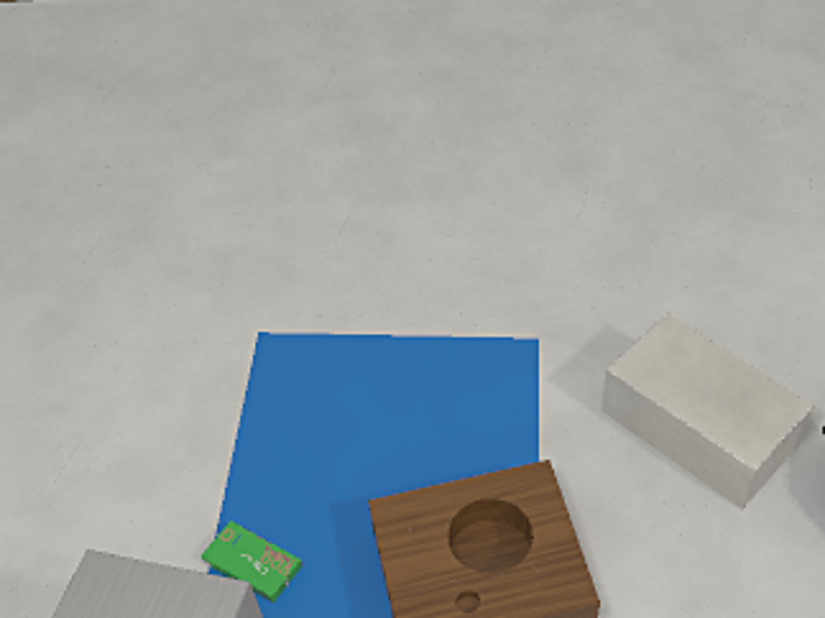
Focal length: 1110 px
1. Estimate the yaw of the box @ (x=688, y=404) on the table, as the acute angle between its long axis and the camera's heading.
Roughly 41 degrees.
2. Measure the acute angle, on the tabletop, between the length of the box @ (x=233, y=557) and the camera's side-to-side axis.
Roughly 33 degrees.
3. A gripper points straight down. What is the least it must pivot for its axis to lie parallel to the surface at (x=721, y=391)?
Roughly 90 degrees.
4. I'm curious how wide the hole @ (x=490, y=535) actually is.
Roughly 51 millimetres.
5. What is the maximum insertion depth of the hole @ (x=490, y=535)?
Roughly 26 millimetres.
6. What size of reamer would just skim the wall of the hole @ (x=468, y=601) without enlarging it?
Roughly 14 millimetres.
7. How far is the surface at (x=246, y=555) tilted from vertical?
Roughly 90 degrees.
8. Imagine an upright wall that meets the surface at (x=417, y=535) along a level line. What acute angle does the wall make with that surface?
Roughly 90 degrees.
